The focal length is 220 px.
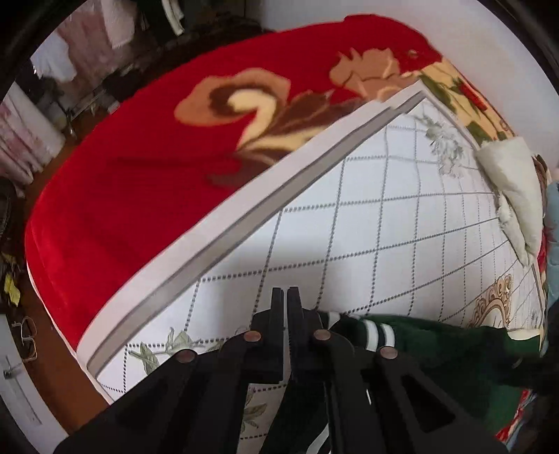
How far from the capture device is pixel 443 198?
0.852 ft

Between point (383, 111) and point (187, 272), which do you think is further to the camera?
point (383, 111)

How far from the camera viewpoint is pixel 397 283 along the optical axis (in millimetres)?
222

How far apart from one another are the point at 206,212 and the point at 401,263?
9.08 inches

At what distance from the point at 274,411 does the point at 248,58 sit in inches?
19.64

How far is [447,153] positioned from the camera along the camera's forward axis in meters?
0.291

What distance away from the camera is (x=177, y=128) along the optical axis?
221 mm

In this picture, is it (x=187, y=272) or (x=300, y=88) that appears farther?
(x=300, y=88)

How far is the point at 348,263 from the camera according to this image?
22.2 centimetres

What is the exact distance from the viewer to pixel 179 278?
0.627ft

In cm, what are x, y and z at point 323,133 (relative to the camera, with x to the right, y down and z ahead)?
(5.7, -14.1, 25.3)

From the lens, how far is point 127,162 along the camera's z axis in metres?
0.204

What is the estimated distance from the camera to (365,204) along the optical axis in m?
0.238

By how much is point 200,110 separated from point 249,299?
0.798ft

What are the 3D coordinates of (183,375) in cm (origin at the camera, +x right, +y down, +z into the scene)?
(-3.1, 4.3, 5.4)

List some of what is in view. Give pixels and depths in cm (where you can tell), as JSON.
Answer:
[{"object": "pale padded garment", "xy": [510, 195]}, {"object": "white-striped cuff", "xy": [374, 332]}, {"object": "dark green garment", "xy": [436, 345]}, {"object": "red floral blanket", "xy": [140, 181], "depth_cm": 20.4}]

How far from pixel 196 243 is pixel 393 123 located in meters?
0.342
